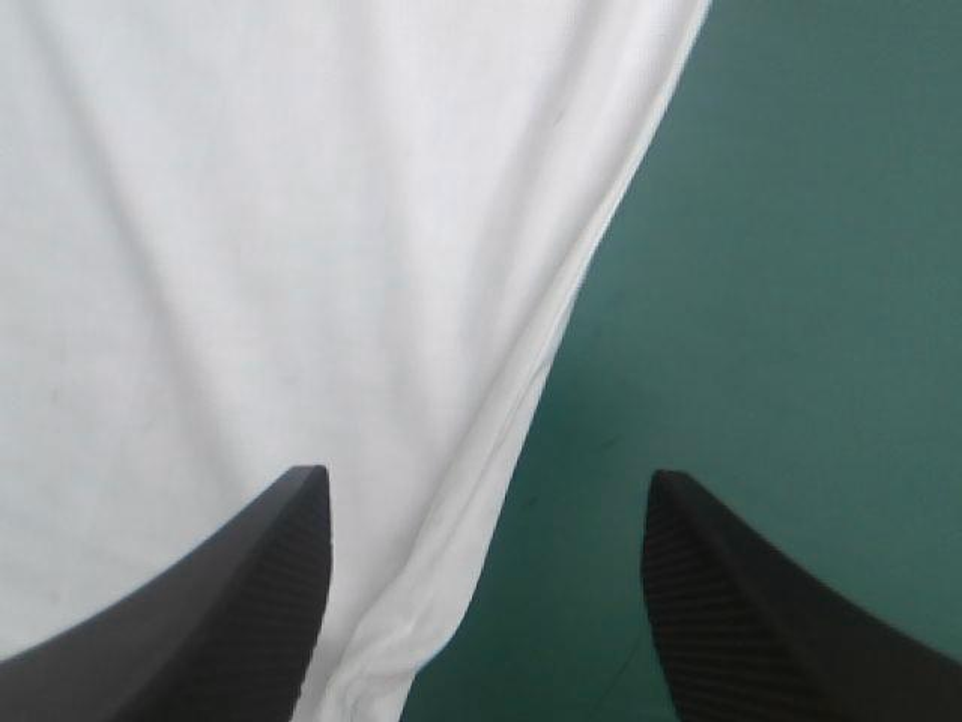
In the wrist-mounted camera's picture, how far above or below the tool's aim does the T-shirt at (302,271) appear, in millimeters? Up by 4 millimetres
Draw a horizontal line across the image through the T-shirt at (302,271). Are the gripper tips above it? No
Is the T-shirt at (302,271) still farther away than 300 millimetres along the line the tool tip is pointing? No
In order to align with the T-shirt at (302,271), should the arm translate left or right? Left
